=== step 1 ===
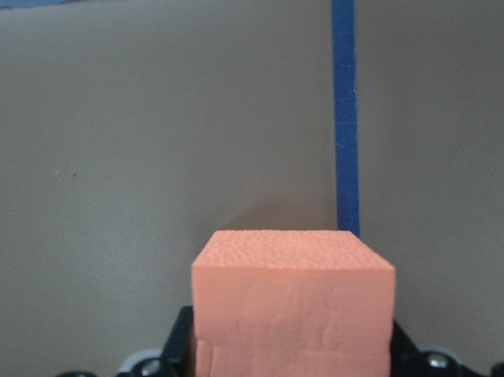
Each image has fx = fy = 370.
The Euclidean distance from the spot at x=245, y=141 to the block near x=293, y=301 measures 7.9 centimeters.
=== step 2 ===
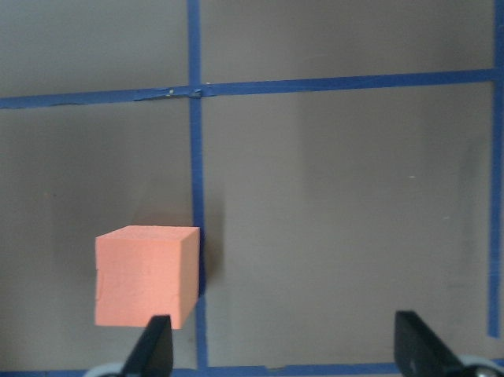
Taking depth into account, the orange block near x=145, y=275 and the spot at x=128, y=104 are 14.0 centimeters apart.
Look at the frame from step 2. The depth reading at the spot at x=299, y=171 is 29.6 centimeters.
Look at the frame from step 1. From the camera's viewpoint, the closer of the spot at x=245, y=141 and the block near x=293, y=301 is the block near x=293, y=301.
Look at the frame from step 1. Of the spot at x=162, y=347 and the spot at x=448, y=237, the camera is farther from the spot at x=448, y=237.
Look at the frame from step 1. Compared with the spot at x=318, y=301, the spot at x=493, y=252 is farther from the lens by 5.7 centimeters.
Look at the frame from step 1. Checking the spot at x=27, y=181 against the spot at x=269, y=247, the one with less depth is the spot at x=269, y=247.
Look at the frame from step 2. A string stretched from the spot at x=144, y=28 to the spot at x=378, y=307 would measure 29.6 centimeters.
